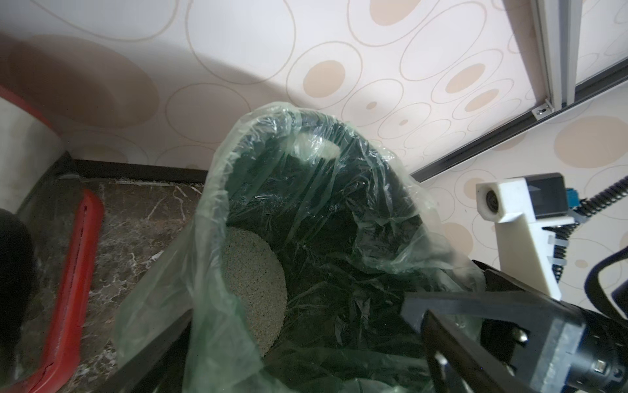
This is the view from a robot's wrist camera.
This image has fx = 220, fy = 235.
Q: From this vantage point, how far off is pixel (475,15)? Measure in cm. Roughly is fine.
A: 27 centimeters
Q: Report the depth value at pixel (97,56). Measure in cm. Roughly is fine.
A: 19 centimeters
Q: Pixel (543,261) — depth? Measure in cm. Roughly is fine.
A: 16 centimeters
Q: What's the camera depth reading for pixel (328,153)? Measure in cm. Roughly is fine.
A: 22 centimeters
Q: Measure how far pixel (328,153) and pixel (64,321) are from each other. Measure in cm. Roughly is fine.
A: 27 centimeters
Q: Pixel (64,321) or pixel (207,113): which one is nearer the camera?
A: Pixel (64,321)
